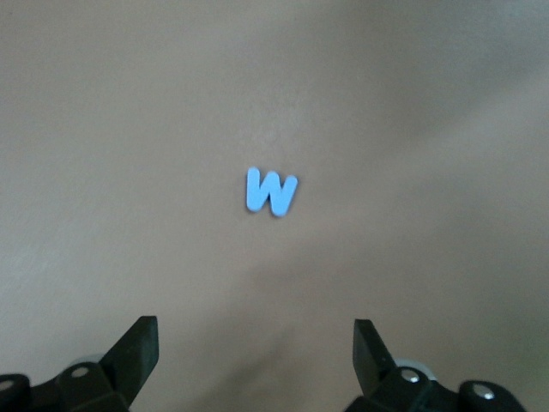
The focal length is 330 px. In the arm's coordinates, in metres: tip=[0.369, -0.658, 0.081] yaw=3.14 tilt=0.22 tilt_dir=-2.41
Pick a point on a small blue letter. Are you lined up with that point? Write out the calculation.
Small blue letter: at (270, 192)
Spot straight below the gripper: (245, 299)
Offset right in the picture ≈ 0.020 m
Offset up in the picture ≈ 0.080 m
Picture right, in the arm's axes = (cos(yaw), sin(yaw)) = (cos(3.14), sin(3.14)) = (-1.000, 0.002)
Picture up, in the arm's axes = (-sin(yaw), cos(yaw)) = (-0.002, -1.000)
Move = offset right × picture right + offset up × picture up = 0.020 × (-1.000, 0.002) + 0.080 × (-0.002, -1.000) = (-0.020, -0.080) m
Target = tip + move = (0.369, -0.658) + (-0.020, -0.080) = (0.349, -0.738) m
Length of the move = √((-0.020)² + (-0.080)²) = 0.082 m
Lined up (within 0.02 m)? 0.082 ≥ 0.02, so no
